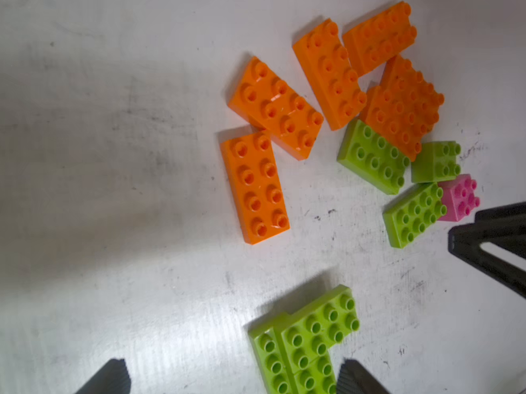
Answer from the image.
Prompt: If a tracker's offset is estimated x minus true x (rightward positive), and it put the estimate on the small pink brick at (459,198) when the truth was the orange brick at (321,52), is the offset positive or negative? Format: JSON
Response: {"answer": "positive"}

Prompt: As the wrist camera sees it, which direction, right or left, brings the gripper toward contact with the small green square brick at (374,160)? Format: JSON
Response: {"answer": "right"}

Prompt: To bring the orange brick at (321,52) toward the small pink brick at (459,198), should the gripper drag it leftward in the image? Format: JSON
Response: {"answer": "no"}

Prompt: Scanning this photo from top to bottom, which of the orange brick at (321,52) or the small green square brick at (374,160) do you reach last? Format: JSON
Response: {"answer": "the small green square brick"}

